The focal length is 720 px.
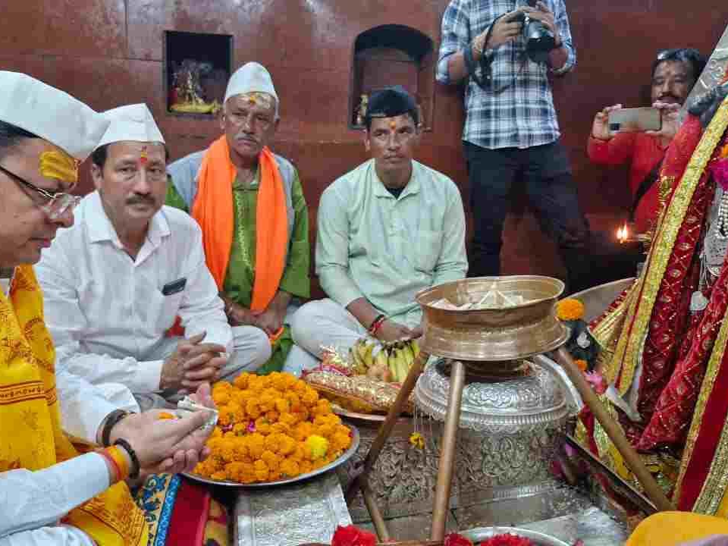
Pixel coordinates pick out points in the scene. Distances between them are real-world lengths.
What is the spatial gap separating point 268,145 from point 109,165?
84.4 inches

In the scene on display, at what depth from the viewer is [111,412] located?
75.3 inches

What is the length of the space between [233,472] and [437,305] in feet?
2.78

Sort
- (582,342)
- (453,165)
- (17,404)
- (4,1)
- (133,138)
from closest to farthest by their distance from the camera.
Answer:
(17,404)
(133,138)
(582,342)
(4,1)
(453,165)

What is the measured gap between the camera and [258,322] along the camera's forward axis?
408 cm

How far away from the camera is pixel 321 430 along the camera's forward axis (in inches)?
98.8

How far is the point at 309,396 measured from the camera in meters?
2.66

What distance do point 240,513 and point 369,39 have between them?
4.14 metres

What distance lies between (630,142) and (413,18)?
1.75 meters

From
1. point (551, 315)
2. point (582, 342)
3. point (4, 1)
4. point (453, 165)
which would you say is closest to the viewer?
point (551, 315)

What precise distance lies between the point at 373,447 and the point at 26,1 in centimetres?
381

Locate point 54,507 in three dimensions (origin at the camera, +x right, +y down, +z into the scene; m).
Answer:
(-0.63, 0.47, 1.44)

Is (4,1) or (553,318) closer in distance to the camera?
(553,318)

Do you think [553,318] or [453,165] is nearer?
[553,318]

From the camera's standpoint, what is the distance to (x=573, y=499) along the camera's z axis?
2.64 m

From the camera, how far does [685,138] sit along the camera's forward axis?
3.17 meters

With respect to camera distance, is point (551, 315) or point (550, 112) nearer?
point (551, 315)

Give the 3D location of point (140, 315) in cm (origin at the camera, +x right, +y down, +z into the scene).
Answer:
(-100, 19, 319)

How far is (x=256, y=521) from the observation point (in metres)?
2.19

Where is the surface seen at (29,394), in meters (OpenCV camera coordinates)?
(-0.73, 0.26, 1.54)

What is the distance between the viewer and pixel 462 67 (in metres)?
4.80

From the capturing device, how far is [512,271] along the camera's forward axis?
5681 mm

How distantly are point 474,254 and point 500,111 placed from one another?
3.18ft
